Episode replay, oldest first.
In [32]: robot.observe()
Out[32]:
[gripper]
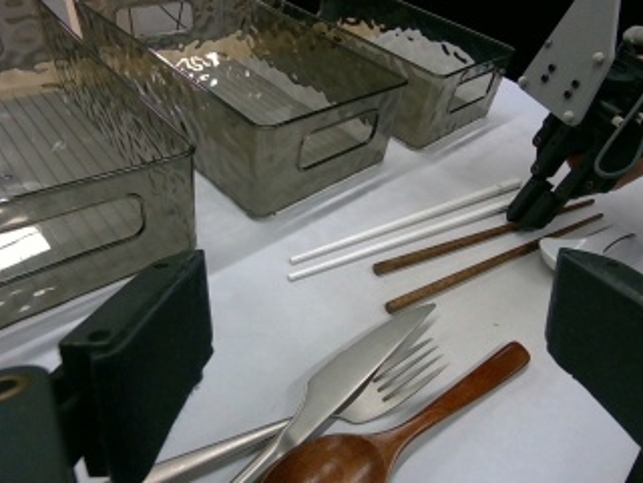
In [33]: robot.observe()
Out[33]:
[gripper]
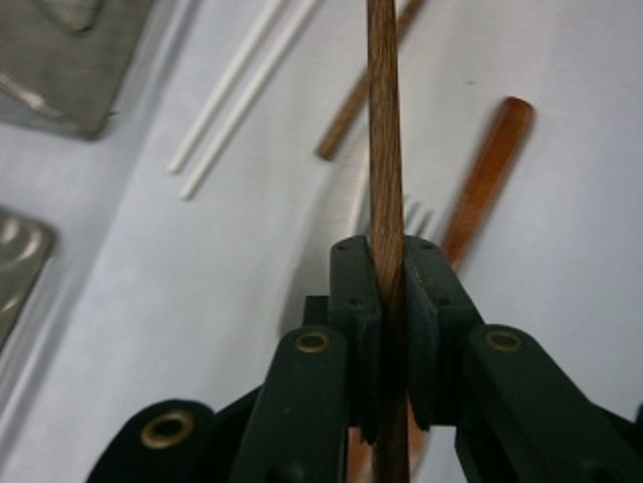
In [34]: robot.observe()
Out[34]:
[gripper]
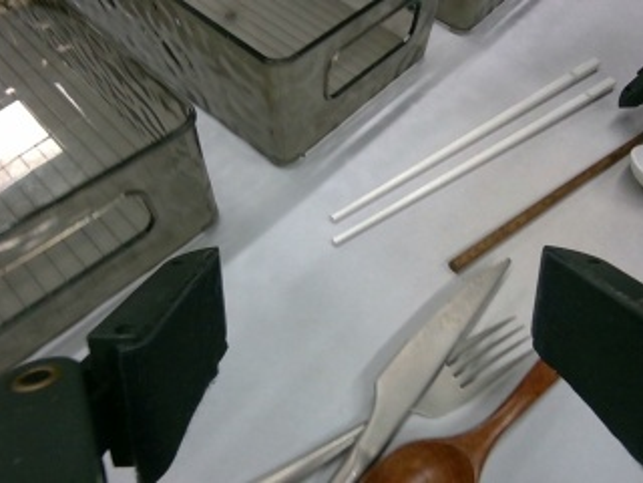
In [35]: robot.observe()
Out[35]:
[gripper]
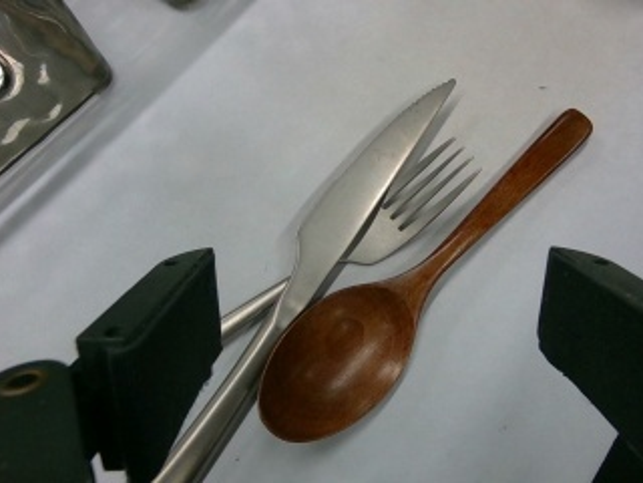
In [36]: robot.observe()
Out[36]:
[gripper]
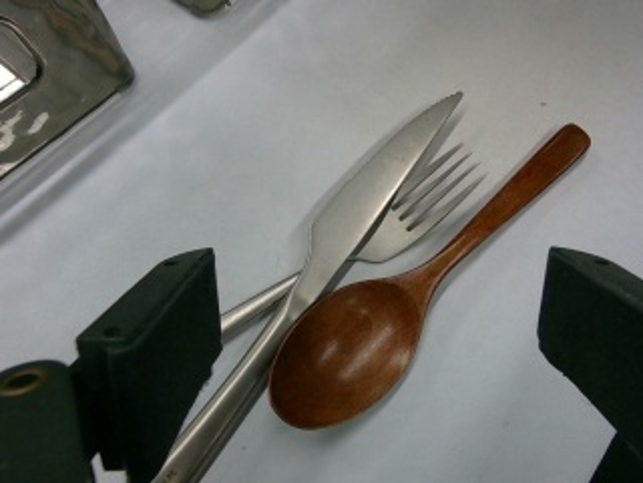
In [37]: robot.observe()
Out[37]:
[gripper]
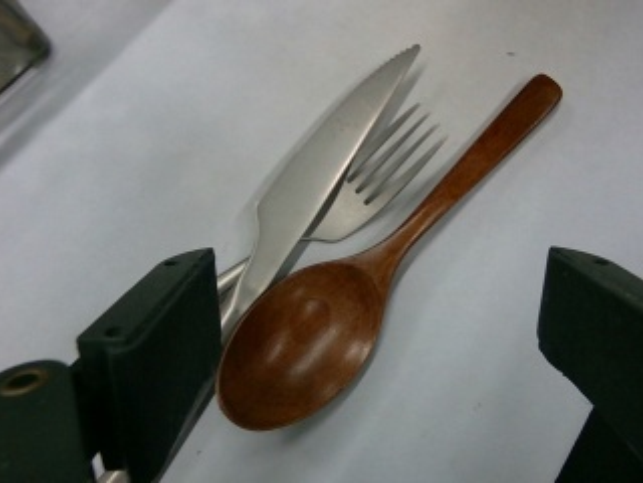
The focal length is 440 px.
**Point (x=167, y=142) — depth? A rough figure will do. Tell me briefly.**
18 cm from the camera.

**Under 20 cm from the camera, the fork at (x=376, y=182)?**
yes

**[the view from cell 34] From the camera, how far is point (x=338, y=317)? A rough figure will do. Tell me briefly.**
Approximately 22 cm.

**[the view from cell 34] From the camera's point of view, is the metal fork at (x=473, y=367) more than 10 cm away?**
yes

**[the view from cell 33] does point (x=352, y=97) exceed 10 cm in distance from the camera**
yes

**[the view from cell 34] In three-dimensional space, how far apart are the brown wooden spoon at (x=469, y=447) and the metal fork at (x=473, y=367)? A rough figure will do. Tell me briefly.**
Approximately 4 cm.

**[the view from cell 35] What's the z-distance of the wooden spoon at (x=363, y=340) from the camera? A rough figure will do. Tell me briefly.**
About 16 cm from the camera.

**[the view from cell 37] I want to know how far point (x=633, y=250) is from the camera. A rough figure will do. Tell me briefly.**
I'd estimate 17 cm.

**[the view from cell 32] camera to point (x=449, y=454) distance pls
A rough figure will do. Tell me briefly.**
22 cm or so.

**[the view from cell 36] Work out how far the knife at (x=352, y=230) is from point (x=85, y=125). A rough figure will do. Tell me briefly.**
It comes to 14 cm.

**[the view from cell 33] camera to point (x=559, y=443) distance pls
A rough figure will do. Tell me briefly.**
It's roughly 5 cm from the lens.

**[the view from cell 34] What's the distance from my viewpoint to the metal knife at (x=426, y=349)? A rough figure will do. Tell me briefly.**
20 cm.

